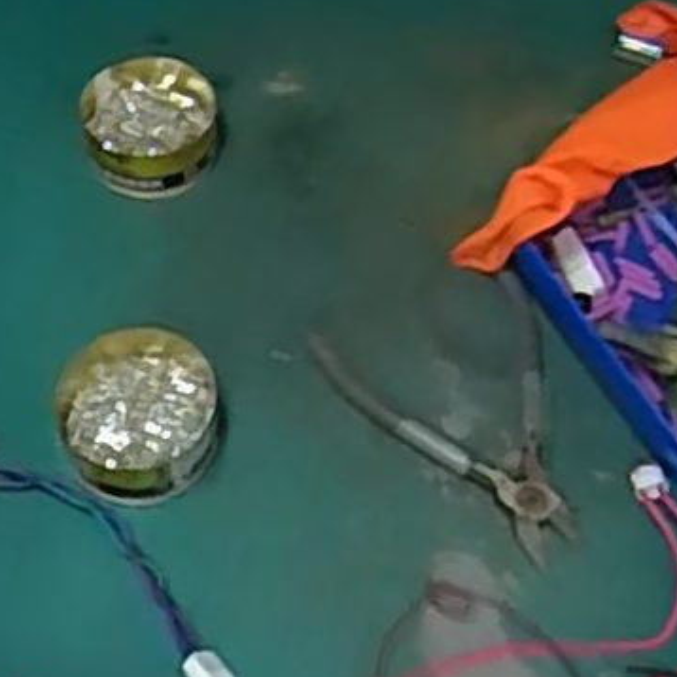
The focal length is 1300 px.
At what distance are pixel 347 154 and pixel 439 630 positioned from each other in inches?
9.74

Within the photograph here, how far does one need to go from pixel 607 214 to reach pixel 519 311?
0.248 ft

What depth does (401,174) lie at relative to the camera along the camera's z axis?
25.56 inches

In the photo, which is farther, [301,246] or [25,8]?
[25,8]

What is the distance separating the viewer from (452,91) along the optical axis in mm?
684

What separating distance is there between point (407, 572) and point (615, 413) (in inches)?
4.73

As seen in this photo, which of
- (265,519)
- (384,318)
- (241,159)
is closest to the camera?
(265,519)

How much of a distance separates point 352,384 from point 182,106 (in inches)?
7.03

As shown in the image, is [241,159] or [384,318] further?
[241,159]

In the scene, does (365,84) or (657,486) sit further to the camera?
(365,84)

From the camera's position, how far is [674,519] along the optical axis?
1.805 ft

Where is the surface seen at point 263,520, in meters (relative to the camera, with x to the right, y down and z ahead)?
(-0.030, 0.073, 0.538)

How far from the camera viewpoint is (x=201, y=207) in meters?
0.64

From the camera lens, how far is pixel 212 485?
1.787ft

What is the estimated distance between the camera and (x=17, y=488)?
0.54 metres

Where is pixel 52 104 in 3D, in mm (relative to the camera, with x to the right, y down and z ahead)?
(-146, -119, 652)

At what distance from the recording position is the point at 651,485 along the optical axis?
558 millimetres

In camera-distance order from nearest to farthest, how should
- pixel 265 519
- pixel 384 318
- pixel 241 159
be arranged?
pixel 265 519 → pixel 384 318 → pixel 241 159

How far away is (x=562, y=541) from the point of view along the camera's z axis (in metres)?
0.55

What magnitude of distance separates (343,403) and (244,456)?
0.05 metres

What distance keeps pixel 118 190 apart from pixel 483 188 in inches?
7.15

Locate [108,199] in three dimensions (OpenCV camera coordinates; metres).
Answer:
(-0.113, -0.068, 0.633)

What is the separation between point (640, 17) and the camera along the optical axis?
711 millimetres
